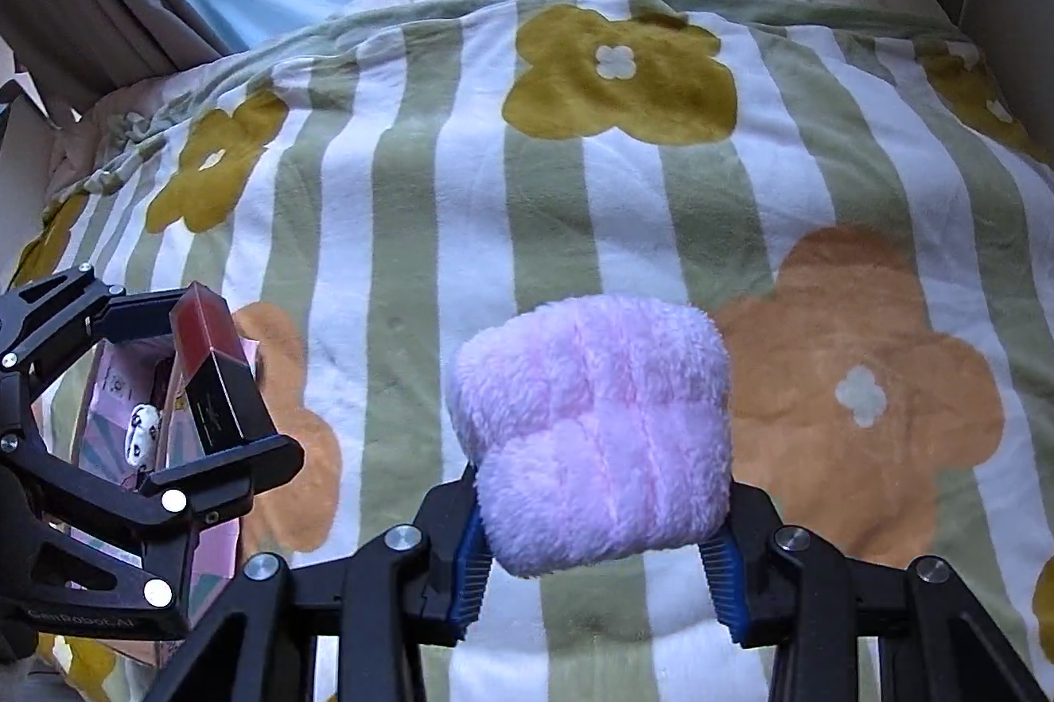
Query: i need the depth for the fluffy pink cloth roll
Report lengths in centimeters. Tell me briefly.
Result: I'd estimate 8.9 cm.
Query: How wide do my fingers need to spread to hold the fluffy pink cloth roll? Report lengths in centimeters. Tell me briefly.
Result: roughly 5.5 cm
